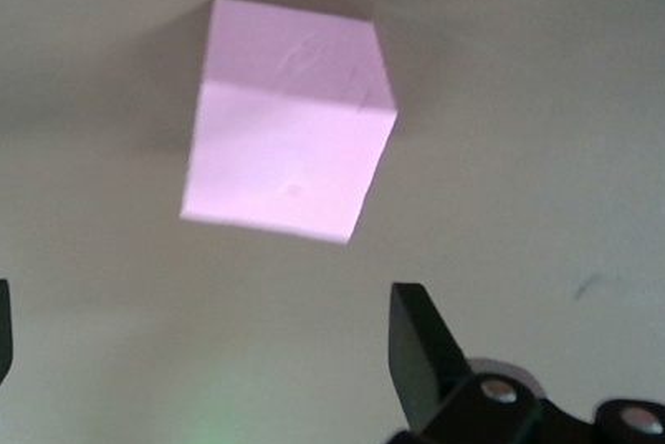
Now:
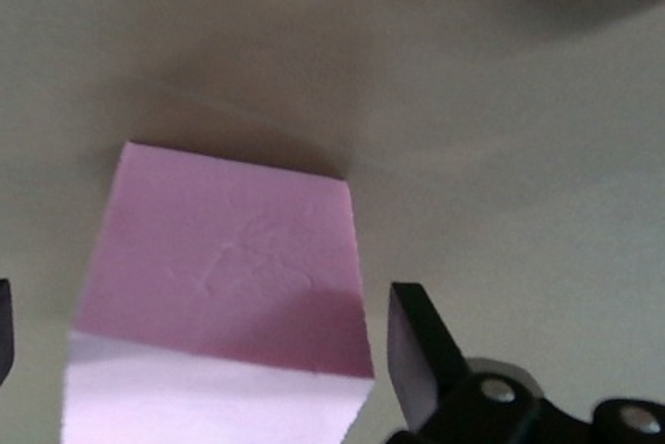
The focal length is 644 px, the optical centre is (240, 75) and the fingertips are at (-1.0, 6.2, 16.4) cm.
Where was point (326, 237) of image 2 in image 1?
[360, 50]
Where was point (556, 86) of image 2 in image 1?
out of view
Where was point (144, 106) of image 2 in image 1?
out of view
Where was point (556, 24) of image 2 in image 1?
out of view
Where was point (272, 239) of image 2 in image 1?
[324, 47]
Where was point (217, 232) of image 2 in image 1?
[286, 44]
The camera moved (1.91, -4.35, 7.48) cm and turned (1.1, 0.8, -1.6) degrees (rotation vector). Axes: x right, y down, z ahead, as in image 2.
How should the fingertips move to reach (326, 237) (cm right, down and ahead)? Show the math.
In image 1: (360, 50)
Lens distortion: small
With the camera's turn undone = (360, 50) rotated by (-1.1, -0.8, 1.6) degrees = (351, 66)
Shift in y = 66 - 237 = -171 px
Pixels from centre = 66 - 75 = -9 px
Depth = (focal length * move down - pixels from centre * move ahead) / shift = (644 * (-4.35) - (-9) * 7.48) / (-171) = (-2801.4 - (-67.32)) / (-171) = -2734.08 / (-171) = 16.0 cm
Right of the camera = (x - centre x) * depth / focal length = (326 - 240) * 16.0 / 644 = 2.1 cm
Down from the camera = (y - centre y) * depth / focal length = (237 - 75) * 16.0 / 644 = 4.0 cm
Offset = (right, down, depth) - fingertips = (2.1, 4.0, 16.0) - (-1.0, 6.2, 16.4) = (3.1, -2.2, -0.4) cm
If I closed now, would that point be between the fingertips? no
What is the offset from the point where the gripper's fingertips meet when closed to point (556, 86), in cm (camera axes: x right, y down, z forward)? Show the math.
In image 1: out of view, so can't triangulate
Depth by eye ~ 16.0 cm
Right of the camera = (x - centre x) * depth / focal length = (556 - 240) * 16.0 / 644 = 7.9 cm
Down from the camera = (y - centre y) * depth / focal length = (86 - 75) * 16.0 / 644 = 0.3 cm
Offset = (right, down, depth) - fingertips = (7.9, 0.3, 16.0) - (-1.0, 6.2, 16.4) = (8.9, -5.9, -0.4) cm
If I closed now, would that point be between the fingertips? no
